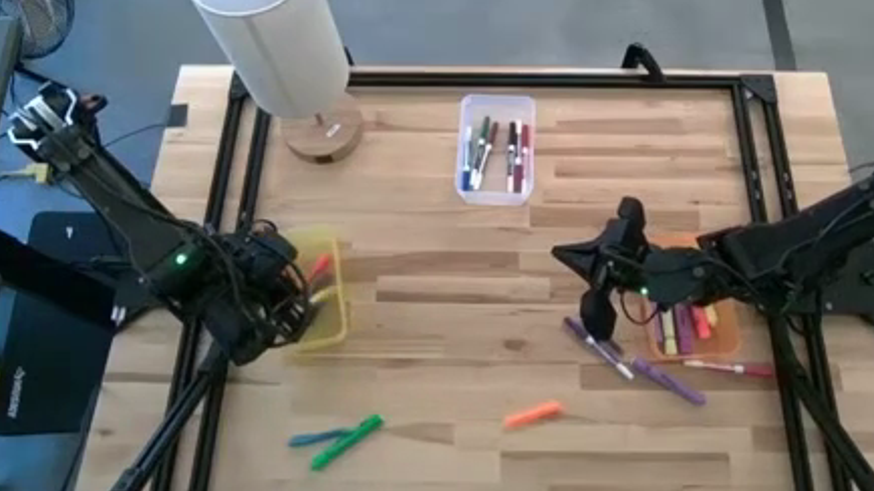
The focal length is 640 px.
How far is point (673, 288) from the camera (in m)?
0.696
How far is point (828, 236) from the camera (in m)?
0.704
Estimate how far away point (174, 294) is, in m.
0.703
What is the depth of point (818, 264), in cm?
88.0
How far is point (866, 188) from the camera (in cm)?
69.1
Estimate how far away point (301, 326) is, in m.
0.830
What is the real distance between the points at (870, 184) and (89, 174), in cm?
85.1
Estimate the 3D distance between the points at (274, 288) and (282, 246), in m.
0.069
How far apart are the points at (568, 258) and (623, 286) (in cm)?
8.0
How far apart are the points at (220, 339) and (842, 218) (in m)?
0.707
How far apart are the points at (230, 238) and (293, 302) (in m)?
0.144
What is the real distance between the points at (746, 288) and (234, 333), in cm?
57.8
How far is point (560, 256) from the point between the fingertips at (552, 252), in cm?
2.0
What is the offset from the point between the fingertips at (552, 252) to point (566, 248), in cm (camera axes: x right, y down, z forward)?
1.7, -0.7, -1.3
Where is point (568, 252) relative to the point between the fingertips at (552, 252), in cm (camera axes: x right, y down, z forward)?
2.0, -0.1, -1.3
